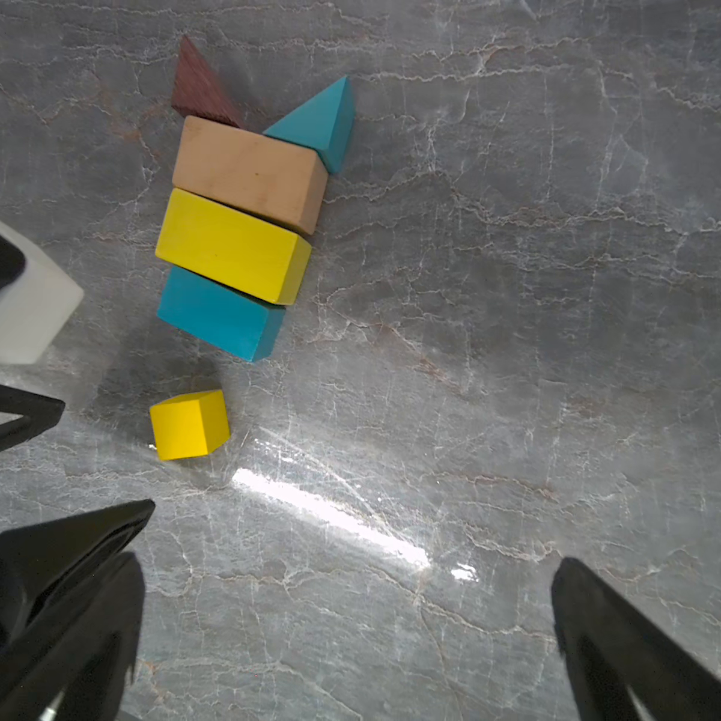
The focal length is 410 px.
To land the fingertips on the yellow bar at (229,246), translate the gripper 5.1 cm left, 4.7 cm up and 11.4 cm forward.
Among the teal triangle at (317,126) and the yellow cube at (188,419), the end effector's fingertips are closer to the yellow cube.
Relative to the camera, the maroon triangle at (200,98) sits at a depth of 17.5 cm.
To grasp the maroon triangle at (200,98), the jaws have to slide left.
